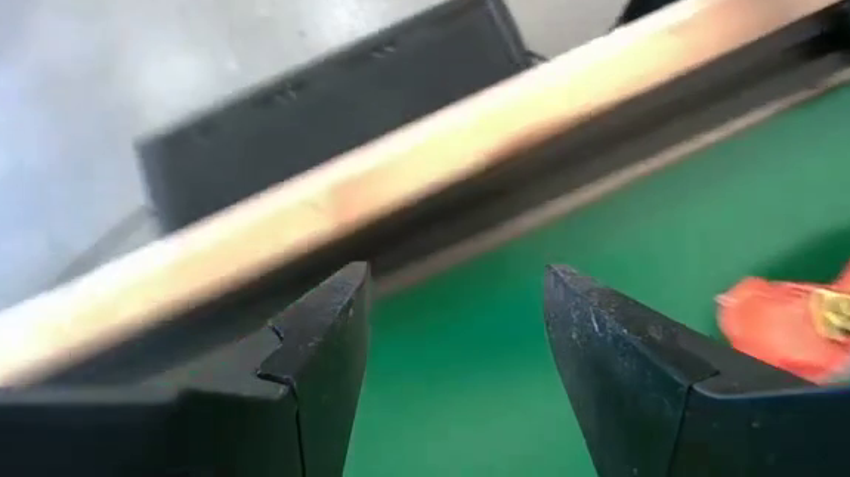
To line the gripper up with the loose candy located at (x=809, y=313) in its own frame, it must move nineteen millimetres down.
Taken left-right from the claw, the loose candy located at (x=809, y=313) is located ninety-nine millimetres right.
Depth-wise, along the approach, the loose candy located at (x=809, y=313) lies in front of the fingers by nineteen millimetres.
